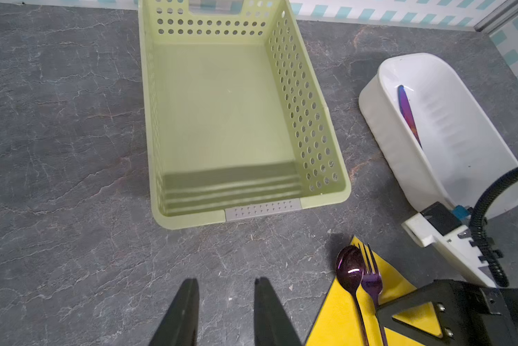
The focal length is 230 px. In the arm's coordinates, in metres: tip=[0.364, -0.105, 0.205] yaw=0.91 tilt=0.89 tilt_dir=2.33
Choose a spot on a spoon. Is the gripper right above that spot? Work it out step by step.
Spoon: at (351, 275)
Where the gripper would land: (193, 276)
Gap right in the picture ≈ 0.196 m
Gap up in the picture ≈ -0.001 m
Picture right, in the arm's axes = (cos(yaw), sin(yaw)) = (cos(0.91), sin(0.91)) = (0.614, 0.790)
Picture up, in the arm's axes = (-sin(yaw), cos(yaw)) = (-0.790, 0.614)
Move = gap right * picture right + gap up * picture up = 0.196 * (0.614, 0.790) + (-0.001) * (-0.790, 0.614) = (0.121, 0.154) m
New position = tip + move = (0.364, -0.105) + (0.121, 0.154) = (0.485, 0.049) m
Distance to move = sqrt(0.121^2 + 0.154^2) = 0.196 m
Lined up (within 0.02 m)? 0.196 >= 0.02, so no
